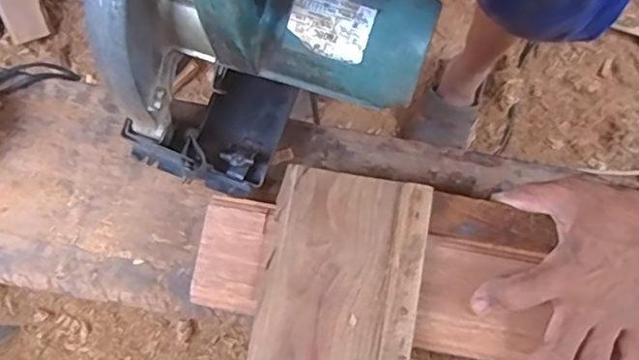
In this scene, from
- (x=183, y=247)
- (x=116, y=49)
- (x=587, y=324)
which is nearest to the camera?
(x=116, y=49)

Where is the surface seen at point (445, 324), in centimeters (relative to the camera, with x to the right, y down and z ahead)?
(9.4, 11.0, 44.9)

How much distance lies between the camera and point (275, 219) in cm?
45.7

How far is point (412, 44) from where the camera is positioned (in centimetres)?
36.7

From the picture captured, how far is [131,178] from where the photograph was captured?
0.495 m

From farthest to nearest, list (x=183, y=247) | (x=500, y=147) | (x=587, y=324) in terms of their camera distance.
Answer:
(x=500, y=147) > (x=183, y=247) > (x=587, y=324)

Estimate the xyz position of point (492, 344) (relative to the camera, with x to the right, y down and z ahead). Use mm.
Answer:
(129, 124, 448)

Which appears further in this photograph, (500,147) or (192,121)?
(500,147)

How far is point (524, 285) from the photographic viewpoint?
41.9 centimetres

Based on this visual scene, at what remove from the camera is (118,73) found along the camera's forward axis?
14.84 inches

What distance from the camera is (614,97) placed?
3.936 feet

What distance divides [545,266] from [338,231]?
149 millimetres

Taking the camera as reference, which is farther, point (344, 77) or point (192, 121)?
point (192, 121)

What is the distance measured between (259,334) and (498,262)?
193 millimetres

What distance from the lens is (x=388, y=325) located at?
43.7 centimetres

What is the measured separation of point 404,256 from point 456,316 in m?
0.061

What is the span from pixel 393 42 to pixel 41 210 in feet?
1.076

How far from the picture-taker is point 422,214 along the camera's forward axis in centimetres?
45.3

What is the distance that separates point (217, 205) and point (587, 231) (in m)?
0.274

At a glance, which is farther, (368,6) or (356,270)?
(356,270)

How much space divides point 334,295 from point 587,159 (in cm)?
90.4

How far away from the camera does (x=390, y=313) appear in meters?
0.439

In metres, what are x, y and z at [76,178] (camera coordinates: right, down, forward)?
(-0.211, -0.001, 0.491)
